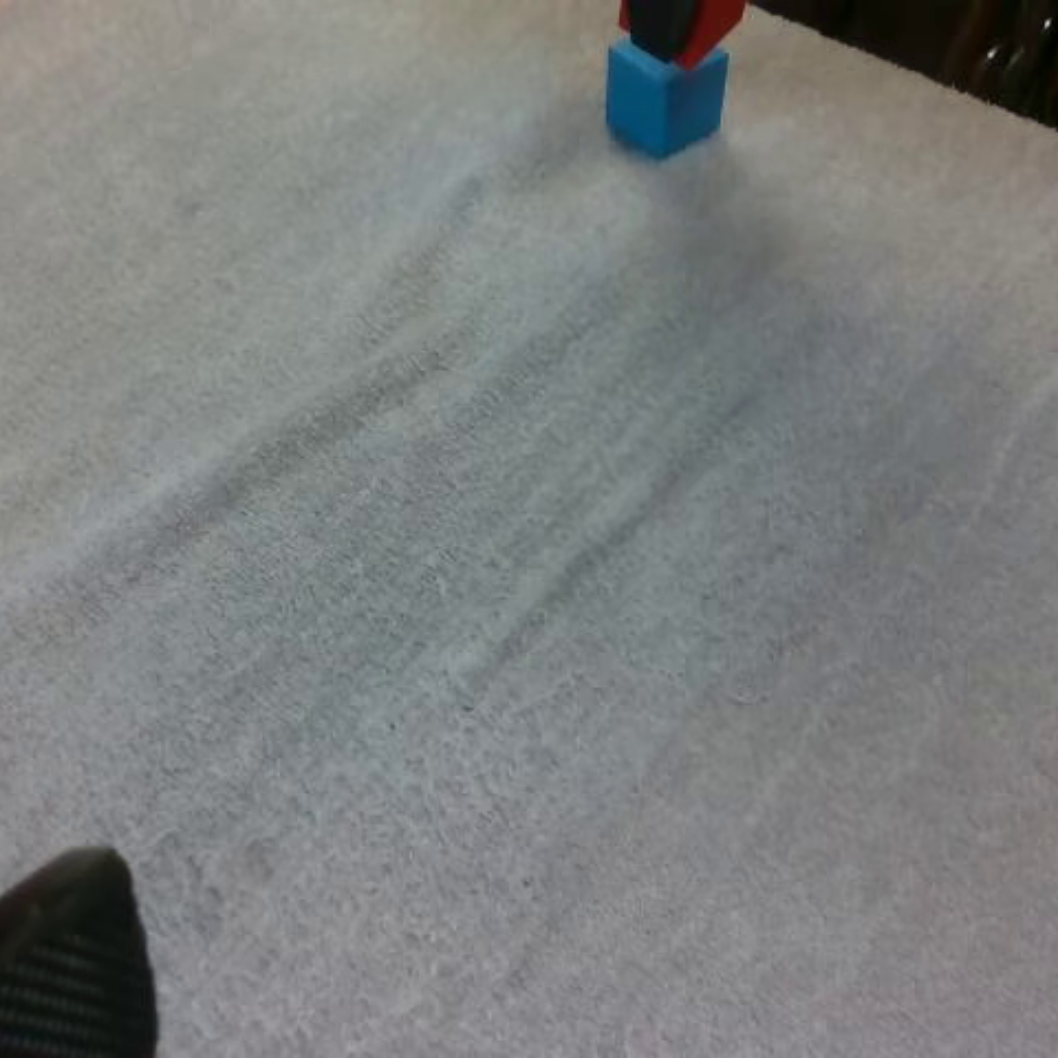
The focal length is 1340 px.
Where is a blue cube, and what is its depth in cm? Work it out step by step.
Pixel: (664, 109)
Edge pixels: (607, 95), (721, 106)
Apparent size = sqrt((721 - 607)^2 + (106 - 95)^2) = 115 px
Physical size: about 5.3 cm
Distance = focal length * physical size / apparent size = 1340 * 5.3 / 115 = 61.8 cm
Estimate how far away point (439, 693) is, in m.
0.452
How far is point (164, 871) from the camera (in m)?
0.412
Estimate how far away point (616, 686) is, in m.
0.456
